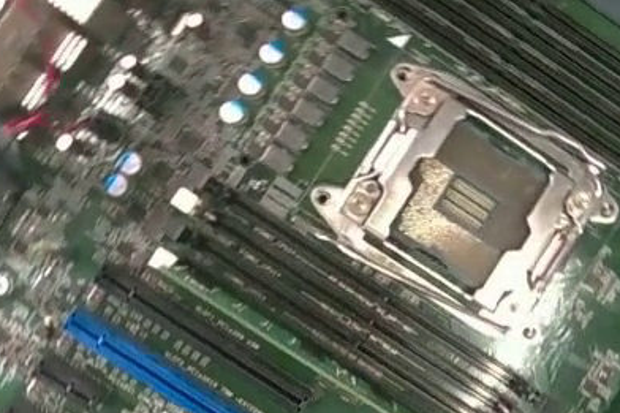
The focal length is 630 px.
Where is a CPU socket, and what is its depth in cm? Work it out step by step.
Position in the image: (468, 203)
Edges: (417, 288), (513, 115)
Span in pixels = sqrt((513 - 417)^2 + (288 - 115)^2) = 198 px
Actual span ≈ 7.6 cm
Depth = focal length * actual span / span in pixels = 630 * 7.6 / 198 = 24.2 cm
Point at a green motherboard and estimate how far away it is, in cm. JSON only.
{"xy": [204, 250], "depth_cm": 22.9}
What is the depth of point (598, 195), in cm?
23.6
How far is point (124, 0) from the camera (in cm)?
21.8
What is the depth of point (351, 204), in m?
0.232
